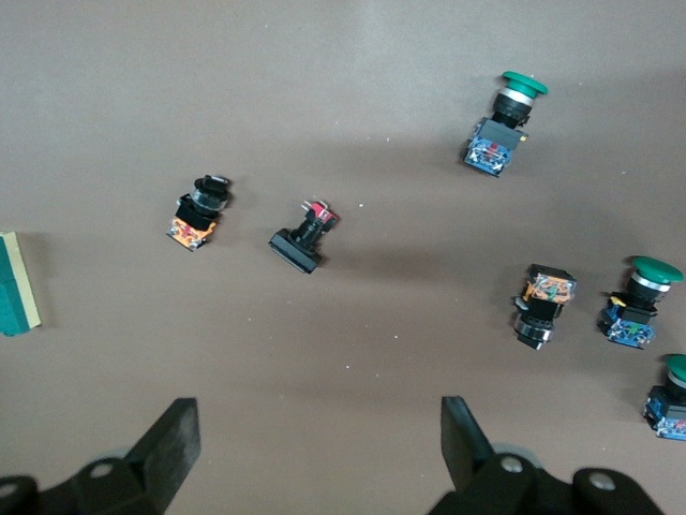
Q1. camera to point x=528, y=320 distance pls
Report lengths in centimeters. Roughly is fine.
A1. ~38 centimeters

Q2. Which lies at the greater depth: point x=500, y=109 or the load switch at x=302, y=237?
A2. The load switch at x=302, y=237

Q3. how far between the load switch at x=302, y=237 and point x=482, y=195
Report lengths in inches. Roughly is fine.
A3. ~7 inches

